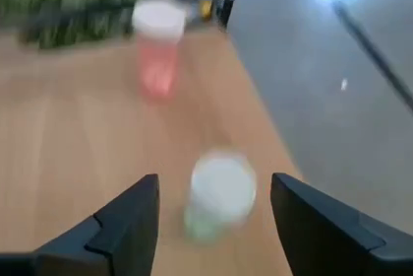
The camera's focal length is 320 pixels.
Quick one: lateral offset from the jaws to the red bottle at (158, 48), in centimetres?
2.8 cm to the left
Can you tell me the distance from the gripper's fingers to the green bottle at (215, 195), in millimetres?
approximately 13 mm
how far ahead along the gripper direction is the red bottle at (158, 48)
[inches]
approximately 3.4 in
